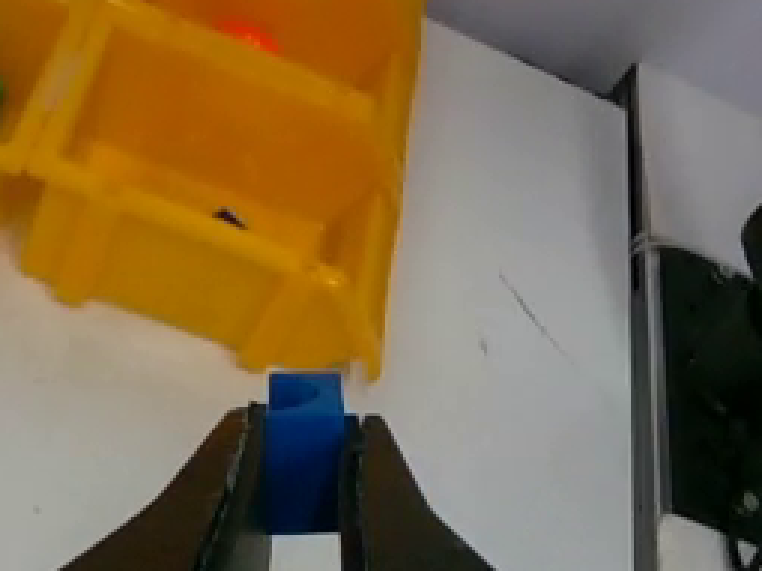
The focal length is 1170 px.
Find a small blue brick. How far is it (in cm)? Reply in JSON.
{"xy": [309, 458], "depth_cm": 14.0}
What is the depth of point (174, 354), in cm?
54.0
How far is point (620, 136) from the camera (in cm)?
80.6
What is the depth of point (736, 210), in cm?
78.7
